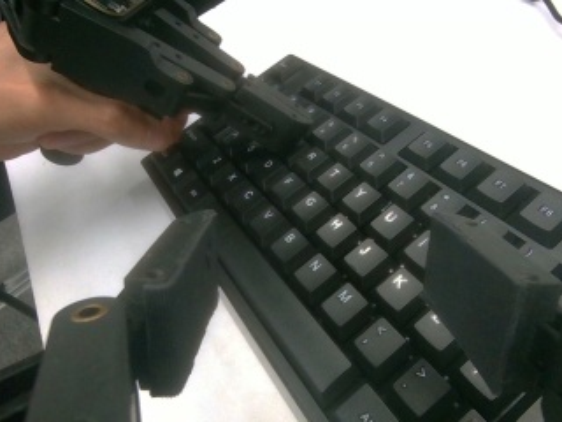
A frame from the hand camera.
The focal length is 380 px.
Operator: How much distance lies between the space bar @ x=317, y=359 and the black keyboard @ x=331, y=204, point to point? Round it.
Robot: 7 centimetres
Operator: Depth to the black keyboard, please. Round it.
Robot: 18 centimetres
